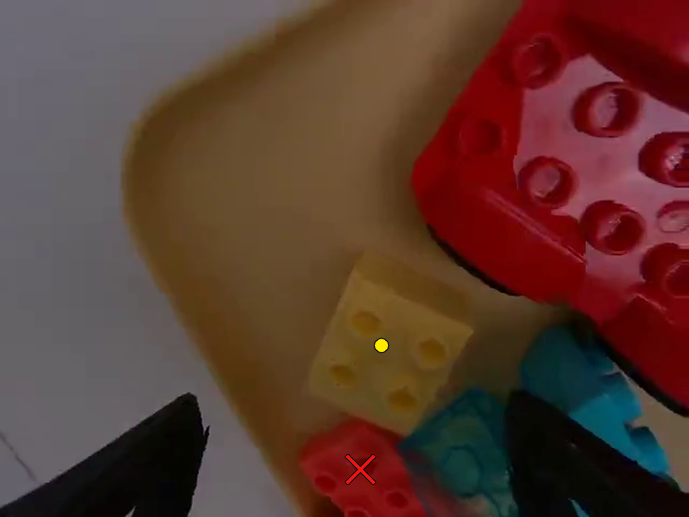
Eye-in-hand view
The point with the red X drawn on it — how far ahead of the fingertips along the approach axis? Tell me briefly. Roughly 0.8 inches ahead of the tips.
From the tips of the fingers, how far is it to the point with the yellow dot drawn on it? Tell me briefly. The gap is 0.8 inches.
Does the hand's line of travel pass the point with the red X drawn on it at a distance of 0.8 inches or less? No
